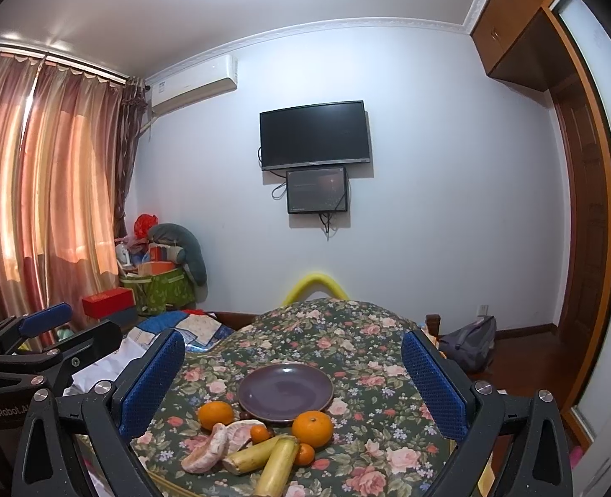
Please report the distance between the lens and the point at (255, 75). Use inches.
Close to 65.8 inches.
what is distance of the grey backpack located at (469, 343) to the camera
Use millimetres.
About 1236 millimetres from the camera.
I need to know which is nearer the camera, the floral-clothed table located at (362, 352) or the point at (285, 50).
The floral-clothed table located at (362, 352) is the nearer one.
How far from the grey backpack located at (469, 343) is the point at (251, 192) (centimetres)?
It comes to 174.7 centimetres.
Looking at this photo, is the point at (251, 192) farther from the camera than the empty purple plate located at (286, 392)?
Yes.
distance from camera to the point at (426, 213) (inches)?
It's 61.4 inches away.
